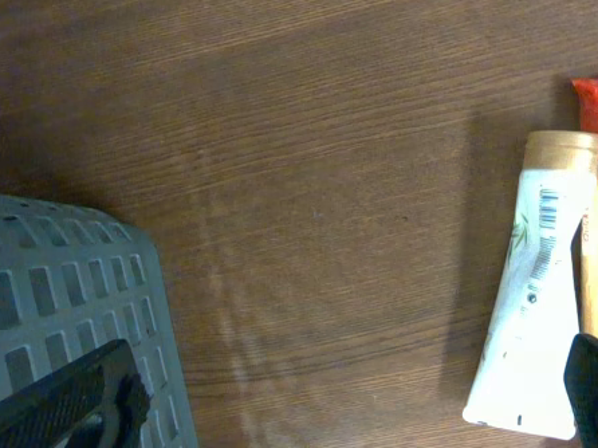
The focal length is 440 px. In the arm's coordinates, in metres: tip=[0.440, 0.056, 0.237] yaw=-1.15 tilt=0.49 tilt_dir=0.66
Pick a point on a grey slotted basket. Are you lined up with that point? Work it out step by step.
Grey slotted basket: pixel (44, 287)
Spot straight below the gripper: (393, 258)
Error right in the picture ≈ -0.172 m
Error up in the picture ≈ -0.006 m
Picture right, in the arm's axes = (cos(yaw), sin(yaw)) = (cos(-1.15), sin(-1.15)) = (0.408, -0.913)
Picture up, in the arm's axes = (-sin(yaw), cos(yaw)) = (0.913, 0.408)
Move = error right * picture right + error up * picture up = -0.172 * (0.408, -0.913) + (-0.006) * (0.913, 0.408) = (-0.076, 0.155) m
New position = tip + move = (0.440, 0.056) + (-0.076, 0.155) = (0.364, 0.211) m
Distance to move = sqrt((-0.076)^2 + 0.155^2) = 0.173 m
Lined up (within 0.02 m)? 0.173 >= 0.02, so no
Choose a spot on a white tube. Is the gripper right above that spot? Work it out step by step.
White tube: pixel (518, 396)
Spot straight below the gripper: (393, 258)
Error right in the picture ≈ 0.090 m
Error up in the picture ≈ -0.094 m
Picture right, in the arm's axes = (cos(yaw), sin(yaw)) = (cos(-1.15), sin(-1.15)) = (0.408, -0.913)
Picture up, in the arm's axes = (-sin(yaw), cos(yaw)) = (0.913, 0.408)
Move = error right * picture right + error up * picture up = 0.090 * (0.408, -0.913) + (-0.094) * (0.913, 0.408) = (-0.049, -0.121) m
New position = tip + move = (0.440, 0.056) + (-0.049, -0.121) = (0.391, -0.065) m
Distance to move = sqrt((-0.049)^2 + (-0.121)^2) = 0.131 m
Lined up (within 0.02 m)? 0.131 >= 0.02, so no
